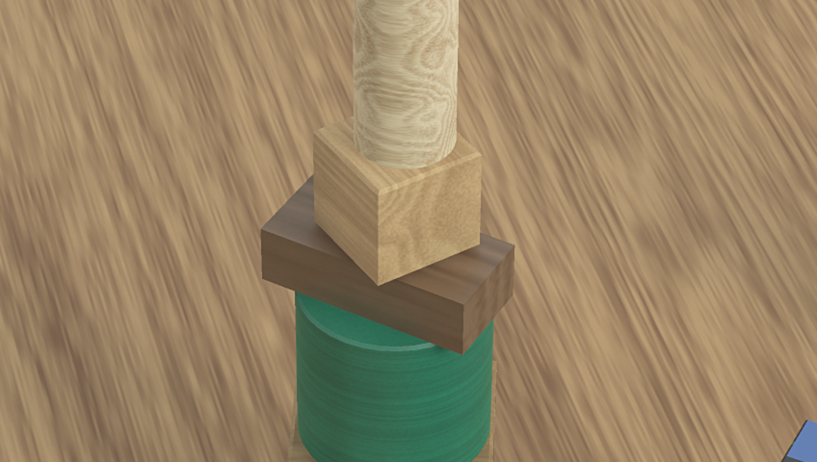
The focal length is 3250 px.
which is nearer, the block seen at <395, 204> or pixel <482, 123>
block seen at <395, 204>
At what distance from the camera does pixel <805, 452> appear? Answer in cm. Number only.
90.8
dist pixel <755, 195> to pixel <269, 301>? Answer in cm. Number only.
18.0
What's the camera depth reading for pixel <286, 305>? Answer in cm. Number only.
110.1
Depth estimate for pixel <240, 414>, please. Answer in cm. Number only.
105.9
